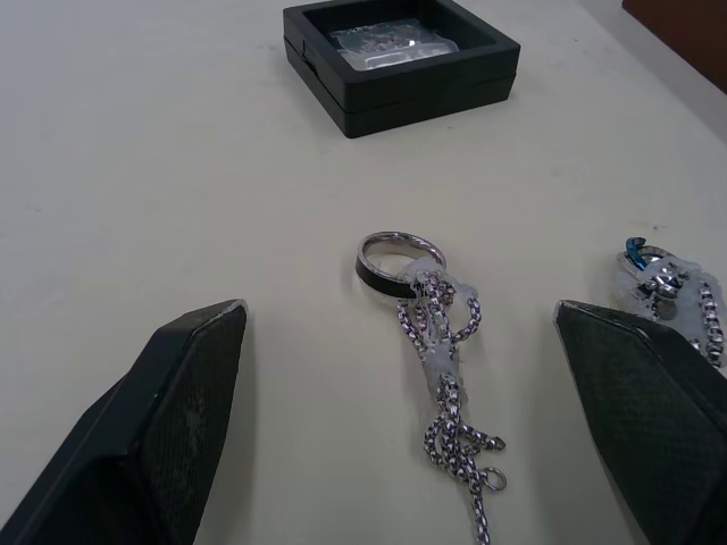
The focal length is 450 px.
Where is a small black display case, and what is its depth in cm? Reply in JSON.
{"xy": [379, 99], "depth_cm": 14.9}
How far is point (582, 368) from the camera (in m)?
0.090
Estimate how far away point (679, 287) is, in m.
0.099
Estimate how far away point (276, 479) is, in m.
0.081
